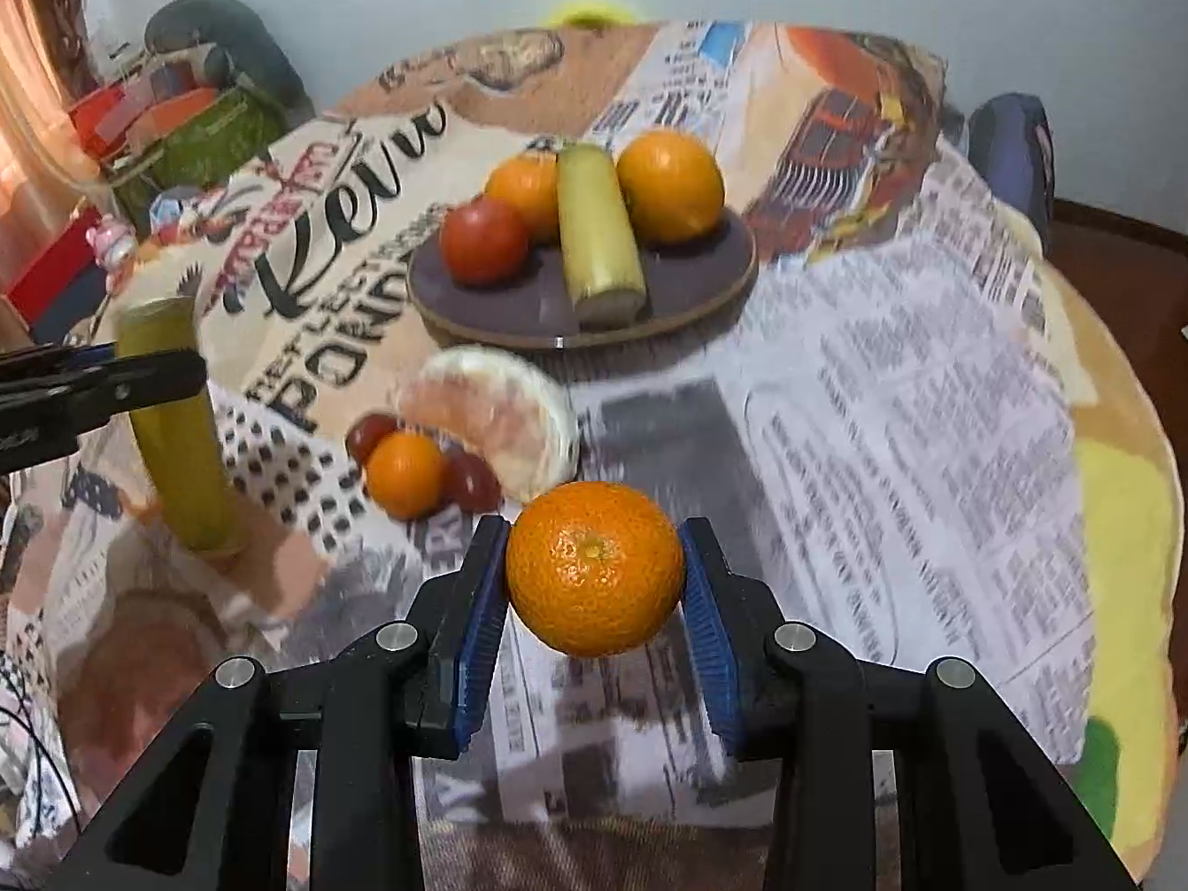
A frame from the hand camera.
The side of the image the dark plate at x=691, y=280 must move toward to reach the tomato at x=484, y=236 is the left.
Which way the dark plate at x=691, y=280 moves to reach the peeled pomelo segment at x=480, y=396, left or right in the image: left.
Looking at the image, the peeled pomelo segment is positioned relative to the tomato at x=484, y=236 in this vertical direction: down.
